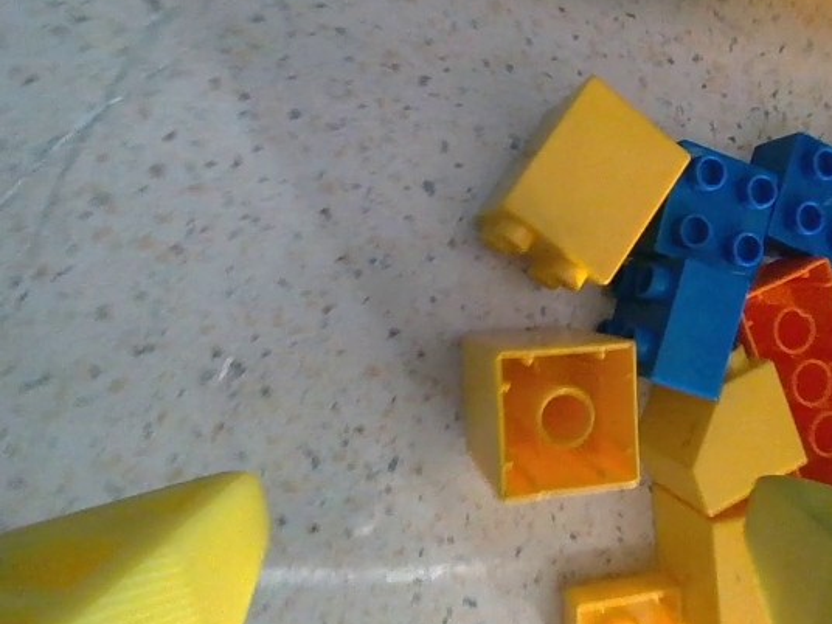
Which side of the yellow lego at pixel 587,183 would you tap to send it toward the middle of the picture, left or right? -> right
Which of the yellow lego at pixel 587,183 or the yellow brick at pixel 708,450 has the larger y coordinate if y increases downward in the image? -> the yellow brick
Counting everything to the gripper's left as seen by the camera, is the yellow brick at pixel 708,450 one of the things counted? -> no
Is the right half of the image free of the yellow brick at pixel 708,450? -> no
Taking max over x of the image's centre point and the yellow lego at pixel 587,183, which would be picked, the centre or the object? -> the object
